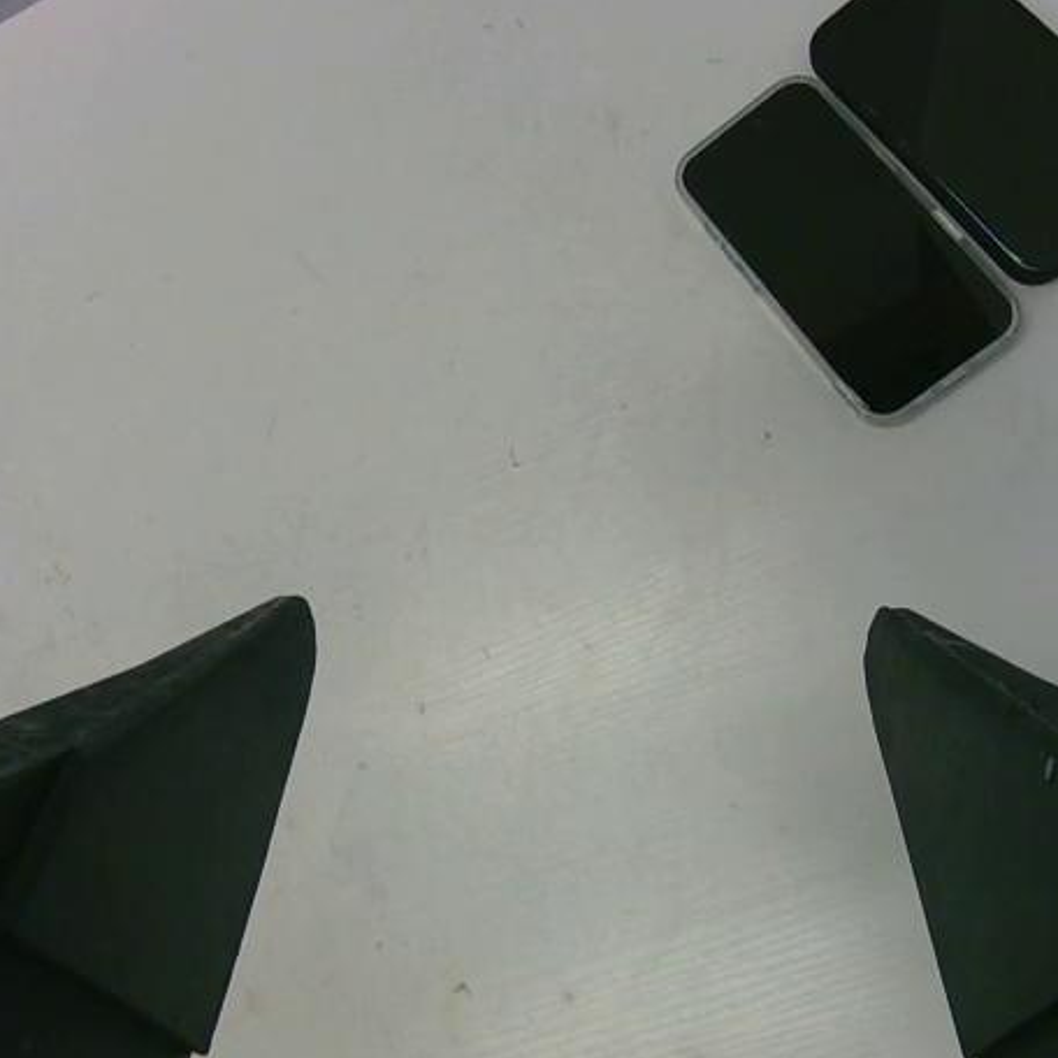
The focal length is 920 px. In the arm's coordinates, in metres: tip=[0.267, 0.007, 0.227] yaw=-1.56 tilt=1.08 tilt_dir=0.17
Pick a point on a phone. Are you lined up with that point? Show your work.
Phone: at (1038, 156)
Spot straight below the gripper: (757, 656)
Error right in the picture ≈ 0.117 m
Error up in the picture ≈ 0.193 m
Picture right, in the arm's axes = (cos(yaw), sin(yaw)) = (cos(-1.56), sin(-1.56)) = (0.011, -1.000)
Picture up, in the arm's axes = (-sin(yaw), cos(yaw)) = (1.000, 0.011)
Move = error right × picture right + error up × picture up = 0.117 × (0.011, -1.000) + 0.193 × (1.000, 0.011) = (0.194, -0.115) m
Target = tip + move = (0.267, 0.007) + (0.194, -0.115) = (0.461, -0.108) m
Length of the move = √(0.194² + (-0.115)²) = 0.226 m
Lined up (within 0.02 m)? 0.226 ≥ 0.02, so no
